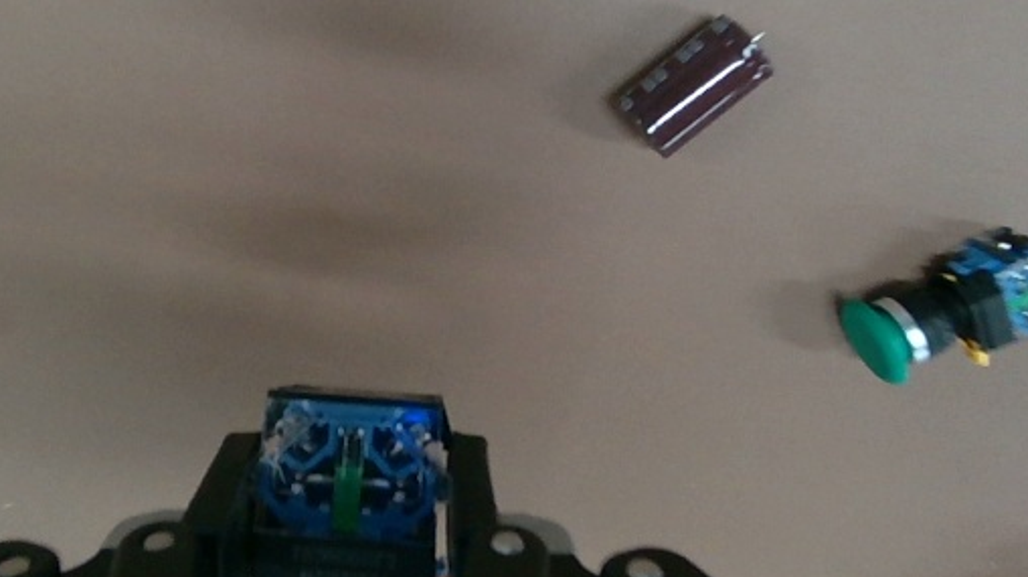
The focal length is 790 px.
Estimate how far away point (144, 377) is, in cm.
36.5
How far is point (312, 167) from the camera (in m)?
0.328
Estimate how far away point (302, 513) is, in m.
0.136
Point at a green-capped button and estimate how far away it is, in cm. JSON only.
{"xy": [941, 308], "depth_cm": 32.2}
